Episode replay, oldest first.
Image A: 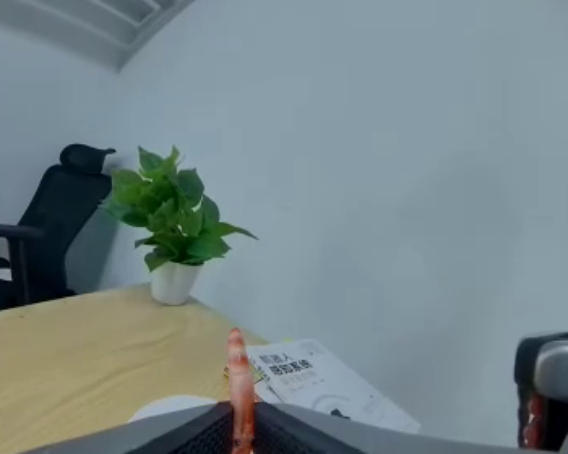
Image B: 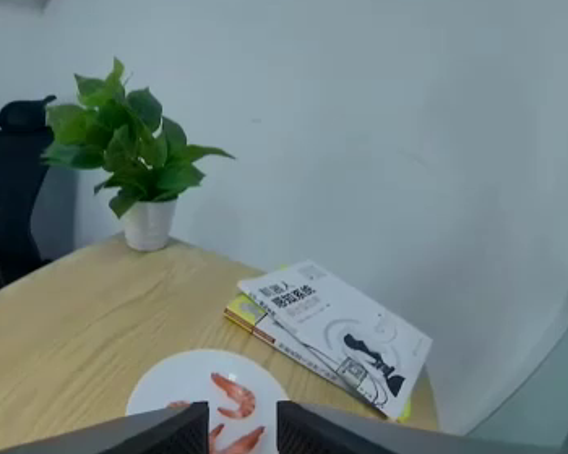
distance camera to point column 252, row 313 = 0.306 metres
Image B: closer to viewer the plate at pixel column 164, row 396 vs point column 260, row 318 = the plate at pixel column 164, row 396
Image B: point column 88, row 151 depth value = 0.269 metres
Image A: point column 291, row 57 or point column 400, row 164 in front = point column 400, row 164
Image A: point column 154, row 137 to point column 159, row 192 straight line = 0.923 metres
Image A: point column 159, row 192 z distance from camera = 0.348 metres
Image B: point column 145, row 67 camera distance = 0.741 metres
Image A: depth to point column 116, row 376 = 0.214 metres
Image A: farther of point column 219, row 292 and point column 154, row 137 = point column 154, row 137
